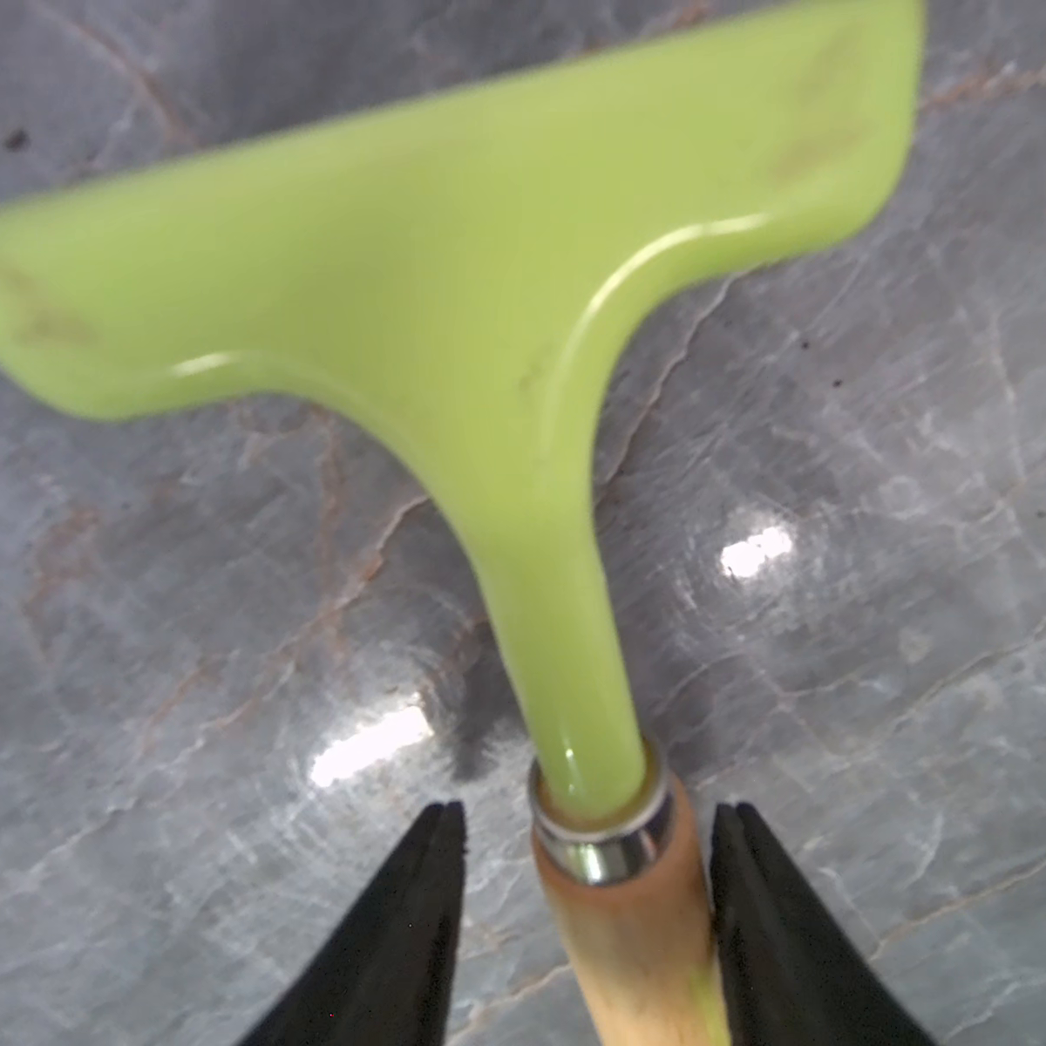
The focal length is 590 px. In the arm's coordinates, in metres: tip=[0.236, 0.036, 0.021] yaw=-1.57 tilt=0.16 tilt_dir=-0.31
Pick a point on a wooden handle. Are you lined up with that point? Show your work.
Wooden handle: pixel (634, 943)
Where the gripper would land: (586, 843)
Offset right in the picture: about 0.005 m
Offset up in the picture: about 0.003 m
Picture right, in the arm's axes = (cos(yaw), sin(yaw)) = (cos(-1.57), sin(-1.57)) = (0.001, -1.000)
Picture up, in the arm's axes = (-sin(yaw), cos(yaw)) = (1.000, 0.001)
Move = offset right * picture right + offset up * picture up = 0.005 * (0.001, -1.000) + 0.003 * (1.000, 0.001) = (0.003, -0.005) m
New position = tip + move = (0.236, 0.036) + (0.003, -0.005) = (0.239, 0.031) m
Distance to move = sqrt(0.003^2 + (-0.005)^2) = 0.006 m
Lined up (within 0.02 m)? 0.006 < 0.02, so yes
